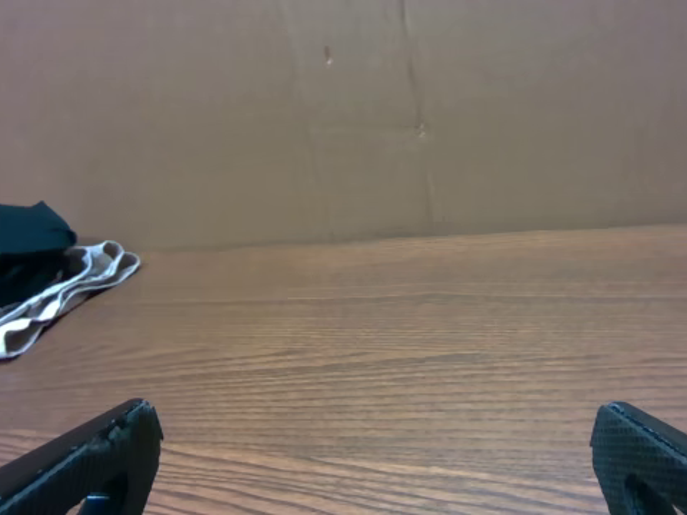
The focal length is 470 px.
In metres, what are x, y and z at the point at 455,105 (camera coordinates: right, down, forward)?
(0.139, -0.188, 0.564)

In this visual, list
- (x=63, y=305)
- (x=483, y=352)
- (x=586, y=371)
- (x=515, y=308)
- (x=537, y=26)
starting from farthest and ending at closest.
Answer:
(x=63, y=305)
(x=537, y=26)
(x=515, y=308)
(x=483, y=352)
(x=586, y=371)

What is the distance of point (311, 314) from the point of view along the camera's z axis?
51.0 cm

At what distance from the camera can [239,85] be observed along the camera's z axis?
0.624 m

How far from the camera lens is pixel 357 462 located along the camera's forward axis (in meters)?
0.318

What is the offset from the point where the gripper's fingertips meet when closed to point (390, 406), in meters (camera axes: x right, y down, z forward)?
(0.030, 0.082, 0.265)

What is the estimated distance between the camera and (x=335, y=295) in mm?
539

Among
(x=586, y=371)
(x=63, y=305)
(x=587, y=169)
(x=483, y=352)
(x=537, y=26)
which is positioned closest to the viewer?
(x=586, y=371)

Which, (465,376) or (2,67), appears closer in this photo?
(465,376)

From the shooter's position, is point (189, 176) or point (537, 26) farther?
point (189, 176)

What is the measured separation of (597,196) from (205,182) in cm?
54.7

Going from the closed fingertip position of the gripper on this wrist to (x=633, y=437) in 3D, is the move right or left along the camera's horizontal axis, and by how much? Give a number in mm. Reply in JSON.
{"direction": "right", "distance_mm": 45}

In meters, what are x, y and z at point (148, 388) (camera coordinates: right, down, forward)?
(-0.181, 0.122, 0.445)

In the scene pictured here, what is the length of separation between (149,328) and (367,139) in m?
0.355

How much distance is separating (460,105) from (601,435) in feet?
1.746

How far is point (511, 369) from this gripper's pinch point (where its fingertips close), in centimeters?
31.0

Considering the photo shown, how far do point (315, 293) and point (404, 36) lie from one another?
0.323 m

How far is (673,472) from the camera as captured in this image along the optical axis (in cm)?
6.7

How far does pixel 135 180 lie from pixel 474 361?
59.7cm

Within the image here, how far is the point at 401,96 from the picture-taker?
0.578 m

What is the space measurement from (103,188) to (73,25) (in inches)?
9.30

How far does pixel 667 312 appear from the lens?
39.2cm

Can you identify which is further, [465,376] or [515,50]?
[515,50]

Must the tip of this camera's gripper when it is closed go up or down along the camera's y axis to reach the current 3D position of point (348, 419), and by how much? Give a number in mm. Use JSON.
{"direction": "down", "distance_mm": 90}

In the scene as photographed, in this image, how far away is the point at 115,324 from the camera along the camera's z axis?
577 mm

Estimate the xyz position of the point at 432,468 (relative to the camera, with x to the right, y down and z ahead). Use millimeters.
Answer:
(59, 139, 302)

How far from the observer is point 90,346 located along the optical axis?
0.537 m
